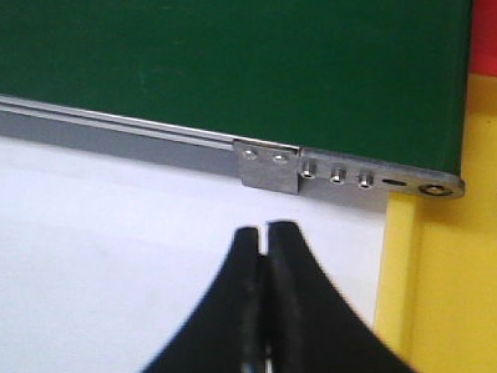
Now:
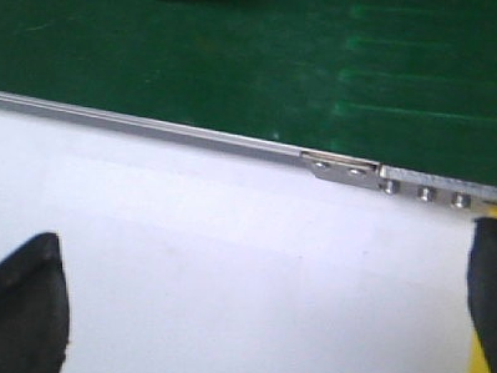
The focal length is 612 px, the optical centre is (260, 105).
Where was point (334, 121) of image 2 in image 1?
[262, 113]
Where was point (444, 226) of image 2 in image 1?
[351, 224]
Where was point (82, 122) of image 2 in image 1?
[23, 136]
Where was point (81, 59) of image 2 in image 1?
[37, 59]
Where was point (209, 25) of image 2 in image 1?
[156, 34]
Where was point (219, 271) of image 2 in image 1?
[149, 270]
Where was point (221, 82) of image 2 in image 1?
[164, 81]
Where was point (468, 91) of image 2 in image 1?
[371, 91]
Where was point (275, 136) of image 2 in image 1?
[211, 125]
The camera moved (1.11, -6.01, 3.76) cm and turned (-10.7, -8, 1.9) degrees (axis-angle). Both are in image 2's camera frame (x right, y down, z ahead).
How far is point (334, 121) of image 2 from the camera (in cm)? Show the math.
Match in image 1: (262, 113)
Lens distortion: small
Without the rotation = (262, 113) rotated by (10.7, 8, -1.9) degrees = (347, -5)
Shift in y = -5 - 121 = -126 px
Pixels from centre = -5 - 105 = -110 px
Depth = (focal length * move down - pixels from centre * move ahead) / shift = (612 * (-6.01) - (-110) * 3.76) / (-126) = (-3678.12 - (-413.6)) / (-126) = -3264.52 / (-126) = 25.9 cm
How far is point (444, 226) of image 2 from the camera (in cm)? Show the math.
Match in image 1: (351, 224)
Lens distortion: small
Without the rotation = (351, 224) rotated by (10.7, 8, -1.9) degrees = (441, 105)
Shift in y = 105 - 226 = -121 px
Pixels from centre = 105 - 105 = 0 px
Depth = (focal length * move down - pixels from centre * move ahead) / shift = (612 * (-6.01) - 0 * 3.76) / (-121) = (-3678.12 - 0) / (-121) = -3678.12 / (-121) = 30.4 cm
